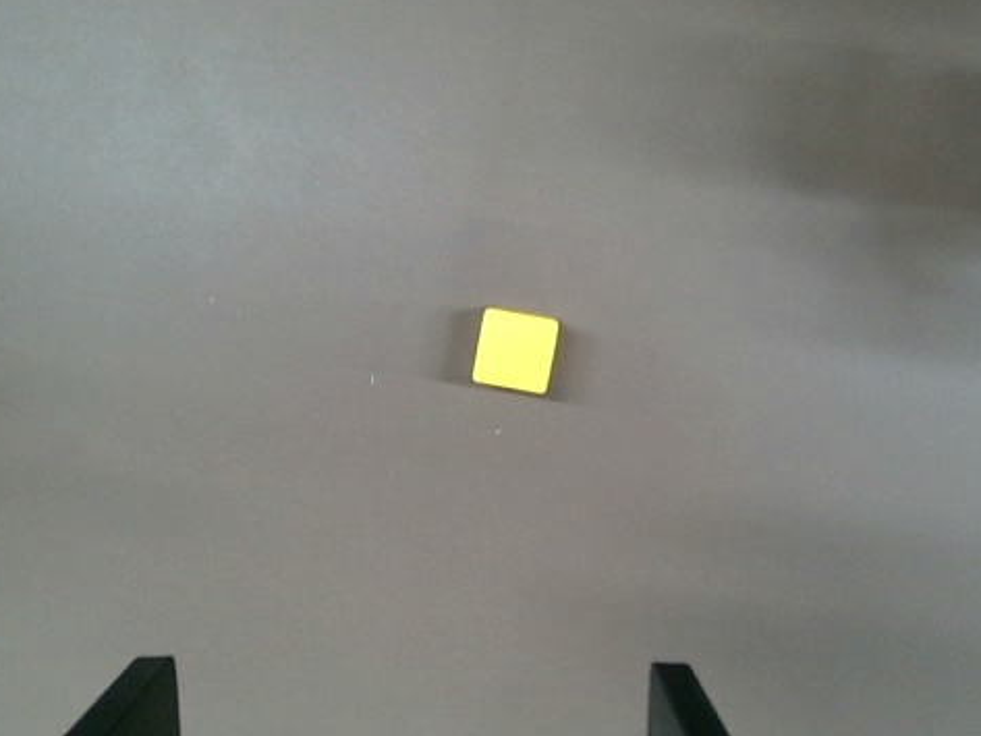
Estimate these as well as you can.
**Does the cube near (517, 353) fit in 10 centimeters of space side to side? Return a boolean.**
true

